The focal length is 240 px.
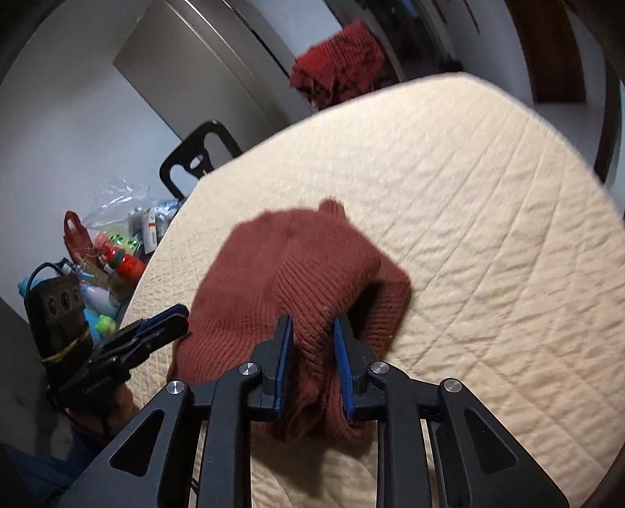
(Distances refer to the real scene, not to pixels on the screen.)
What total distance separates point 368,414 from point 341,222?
147mm

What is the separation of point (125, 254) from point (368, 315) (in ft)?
2.136

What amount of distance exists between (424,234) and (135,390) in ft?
1.440

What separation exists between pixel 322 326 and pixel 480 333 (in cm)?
9.4

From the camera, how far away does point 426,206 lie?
183 mm

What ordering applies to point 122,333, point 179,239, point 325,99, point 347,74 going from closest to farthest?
point 122,333, point 179,239, point 347,74, point 325,99

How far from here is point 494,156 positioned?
16.7 centimetres

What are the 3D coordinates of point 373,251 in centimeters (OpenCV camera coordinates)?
(4.3, -0.5, 15.4)

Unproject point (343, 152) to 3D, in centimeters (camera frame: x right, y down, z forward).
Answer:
(5.0, -15.5, 32.1)

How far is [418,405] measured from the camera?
6.1cm

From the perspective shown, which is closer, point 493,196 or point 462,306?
point 462,306

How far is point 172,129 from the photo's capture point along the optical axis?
1.062 m

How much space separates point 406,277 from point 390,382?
3.50 inches

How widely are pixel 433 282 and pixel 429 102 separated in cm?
33.4

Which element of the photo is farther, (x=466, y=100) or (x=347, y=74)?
(x=347, y=74)

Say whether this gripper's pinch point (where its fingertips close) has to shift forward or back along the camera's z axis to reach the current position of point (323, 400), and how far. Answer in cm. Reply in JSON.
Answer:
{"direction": "back", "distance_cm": 1.9}

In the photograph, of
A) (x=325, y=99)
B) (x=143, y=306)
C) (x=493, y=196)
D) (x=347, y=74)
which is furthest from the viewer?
(x=325, y=99)

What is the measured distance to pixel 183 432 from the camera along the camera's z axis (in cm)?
5.0

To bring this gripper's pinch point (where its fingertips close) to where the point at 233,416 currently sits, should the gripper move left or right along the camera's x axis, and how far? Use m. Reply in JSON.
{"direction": "left", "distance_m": 0.023}

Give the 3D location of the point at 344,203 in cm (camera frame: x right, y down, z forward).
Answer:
(3.7, -5.9, 24.7)

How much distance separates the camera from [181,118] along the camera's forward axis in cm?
100.8

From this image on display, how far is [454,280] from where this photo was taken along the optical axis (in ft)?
0.443

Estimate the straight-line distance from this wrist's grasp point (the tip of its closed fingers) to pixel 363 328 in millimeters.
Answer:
32

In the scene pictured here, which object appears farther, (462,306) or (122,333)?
(122,333)

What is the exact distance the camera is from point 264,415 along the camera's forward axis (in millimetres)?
65

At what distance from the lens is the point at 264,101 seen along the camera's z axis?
92.5 cm

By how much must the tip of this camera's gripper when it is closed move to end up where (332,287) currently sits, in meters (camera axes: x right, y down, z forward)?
(0.012, -0.020, 0.006)
